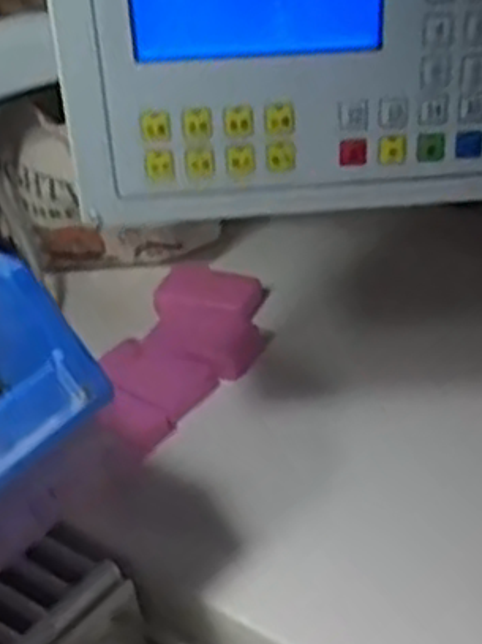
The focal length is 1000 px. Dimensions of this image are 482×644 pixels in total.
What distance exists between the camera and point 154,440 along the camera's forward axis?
1.967 feet

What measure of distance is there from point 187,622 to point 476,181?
27.4cm

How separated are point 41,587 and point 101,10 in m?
0.286

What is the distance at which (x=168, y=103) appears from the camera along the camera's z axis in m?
0.452

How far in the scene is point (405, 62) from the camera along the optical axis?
453 mm

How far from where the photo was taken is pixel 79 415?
425mm

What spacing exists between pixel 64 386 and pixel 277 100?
157mm

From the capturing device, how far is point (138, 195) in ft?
1.532

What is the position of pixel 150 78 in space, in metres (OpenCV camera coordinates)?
(-0.038, -0.103, 0.446)

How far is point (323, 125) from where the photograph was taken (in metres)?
0.464

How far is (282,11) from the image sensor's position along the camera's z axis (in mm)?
439

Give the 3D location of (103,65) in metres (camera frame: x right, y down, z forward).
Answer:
(-0.057, -0.106, 0.441)

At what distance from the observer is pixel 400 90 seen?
0.458 m

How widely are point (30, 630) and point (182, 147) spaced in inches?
9.69

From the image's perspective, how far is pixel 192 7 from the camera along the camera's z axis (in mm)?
435

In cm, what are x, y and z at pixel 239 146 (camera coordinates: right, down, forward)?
(0.0, -7.8, 46.3)

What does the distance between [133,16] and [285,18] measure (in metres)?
0.063
